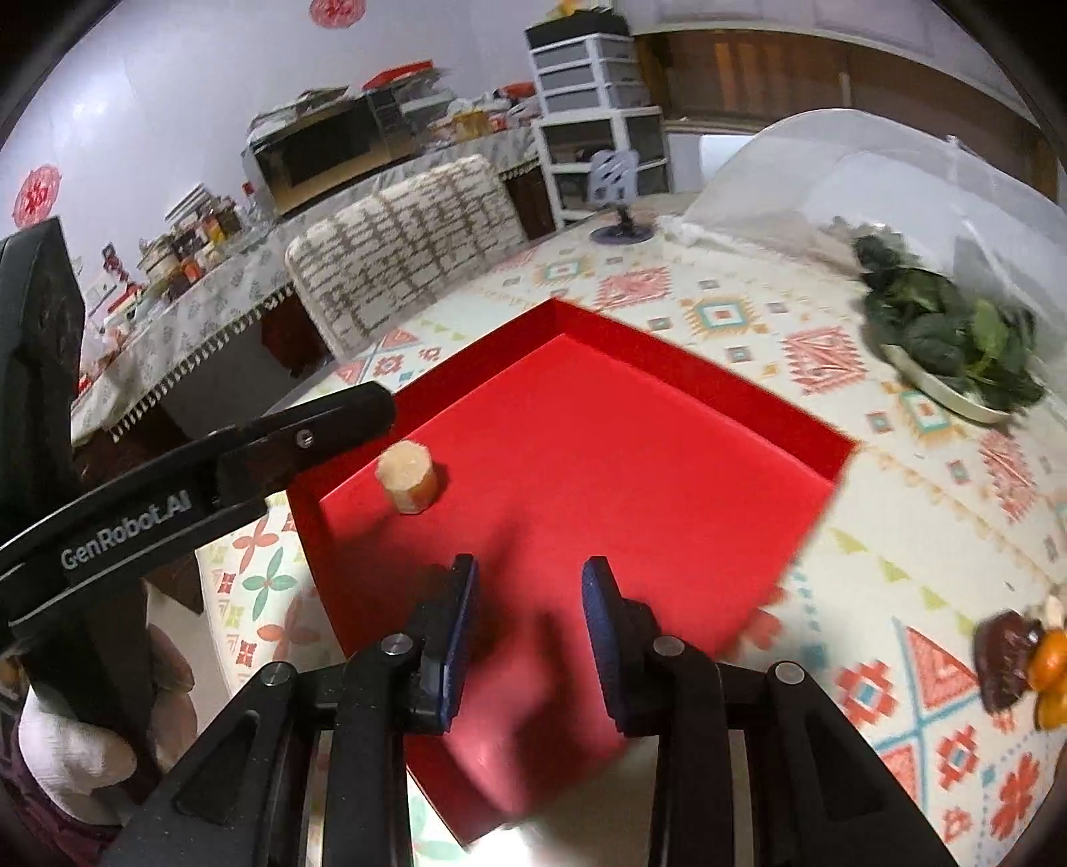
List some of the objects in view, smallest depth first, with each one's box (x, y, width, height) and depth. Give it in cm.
1. beige cylindrical piece: [375, 440, 63, 74], 21.8 cm
2. red tray: [289, 301, 564, 541], 24.1 cm
3. small gray fan: [588, 149, 66, 96], 38.5 cm
4. patterned chair: [285, 155, 241, 204], 53.4 cm
5. black microwave oven: [242, 88, 175, 129], 83.3 cm

